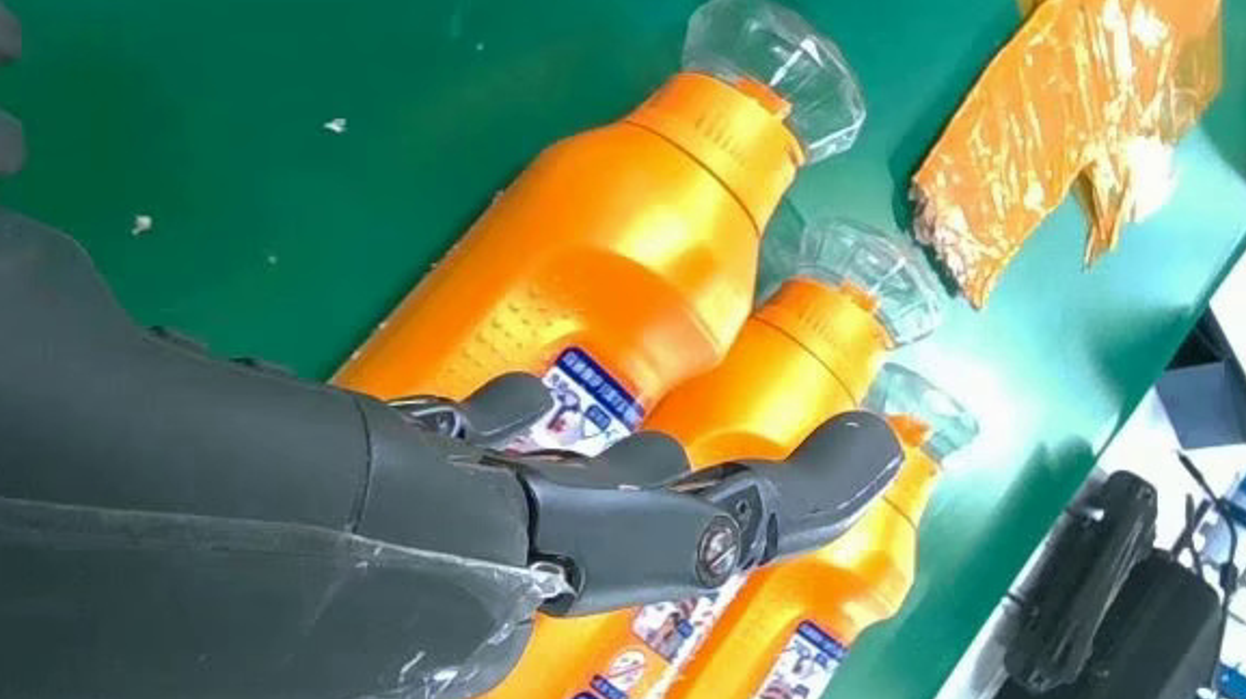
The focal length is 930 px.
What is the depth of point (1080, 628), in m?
0.71
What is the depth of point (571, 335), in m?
0.24
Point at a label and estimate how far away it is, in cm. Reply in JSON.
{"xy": [810, 659], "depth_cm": 38.7}
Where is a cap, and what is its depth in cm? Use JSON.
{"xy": [752, 42], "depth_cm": 27.8}
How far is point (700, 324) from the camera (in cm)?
25.0
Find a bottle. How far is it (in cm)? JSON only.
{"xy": [594, 285], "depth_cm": 24.0}
